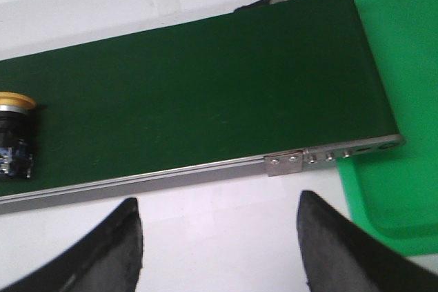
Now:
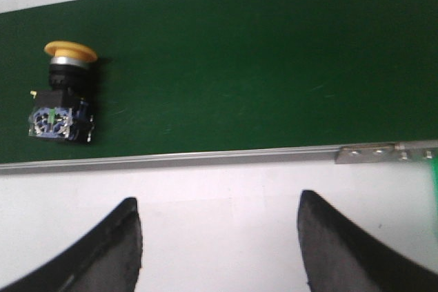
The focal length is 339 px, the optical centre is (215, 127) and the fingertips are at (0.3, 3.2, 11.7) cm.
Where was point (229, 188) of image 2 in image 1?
[182, 208]
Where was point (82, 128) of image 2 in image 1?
[21, 165]
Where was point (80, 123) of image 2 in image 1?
[19, 161]
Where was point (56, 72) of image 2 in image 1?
out of view
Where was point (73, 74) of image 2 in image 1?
[13, 120]
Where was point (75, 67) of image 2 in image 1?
[15, 113]
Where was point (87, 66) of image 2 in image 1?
[27, 112]
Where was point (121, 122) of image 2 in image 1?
[56, 158]
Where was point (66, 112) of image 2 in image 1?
[6, 151]
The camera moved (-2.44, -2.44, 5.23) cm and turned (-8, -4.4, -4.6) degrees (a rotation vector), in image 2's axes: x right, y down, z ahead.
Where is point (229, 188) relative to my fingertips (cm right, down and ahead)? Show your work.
In image 1: (182, 208)
Lens distortion: small
Corrected for the turn = (182, 208) rotated by (8, 4.4, 4.6) degrees = (204, 157)
Shift in y = 157 - 188 = -31 px
Pixels from centre = 157 - 127 = 30 px
Depth = (focal length · move down - pixels from centre · move ahead) / shift = (339 · (-2.44) - 30 · 5.23) / (-31) = (-827.16 - 156.9) / (-31) = -984.06 / (-31) = 31.7 cm
Right of the camera = (x - centre x) · depth / focal length = (229 - 215) · 31.7 / 339 = 1.3 cm
Down from the camera = (y - centre y) · depth / focal length = (188 - 127) · 31.7 / 339 = 5.7 cm
Offset = (right, down, depth) - fingertips = (1.3, 5.7, 31.7) - (0.3, 3.2, 11.7) = (1.0, 2.5, 20.0) cm
Is that point where the fingertips would close? no
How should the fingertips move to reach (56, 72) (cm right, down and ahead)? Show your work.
In image 1: out of view, so can't triangulate
Depth by eye ≈ 26.8 cm
Right of the camera = (x - centre x) · depth / focal length = (56 - 215) · 26.8 / 339 = -12.6 cm
Down from the camera = (y - centre y) · depth / focal length = (72 - 127) · 26.8 / 339 = -4.3 cm
Offset = (right, down, depth) - fingertips = (-12.6, -4.3, 26.8) - (0.3, 3.2, 11.7) = (-12.9, -7.5, 15.1) cm
Is that point where the fingertips would close? no
